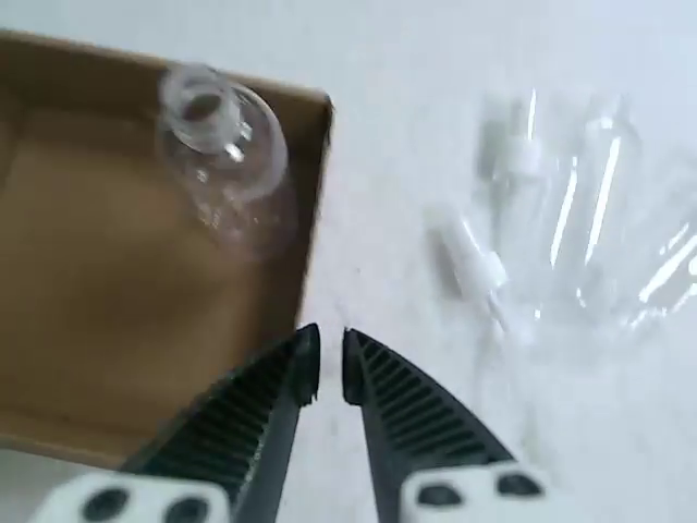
depth gap the spot at <263, 53> vs the spot at <277, 90> (cm) = 5.2
depth gap the spot at <71, 252> vs the spot at <106, 491> (cm) = 15.5
the spot at <553, 432> distance from viewpoint (cm) = 22.8
the spot at <608, 50> distance from viewpoint (cm) = 25.8
direct distance the spot at <263, 53>–the spot at <608, 50> (cm) = 17.9
camera depth of the spot at <612, 19> (cm) = 26.0
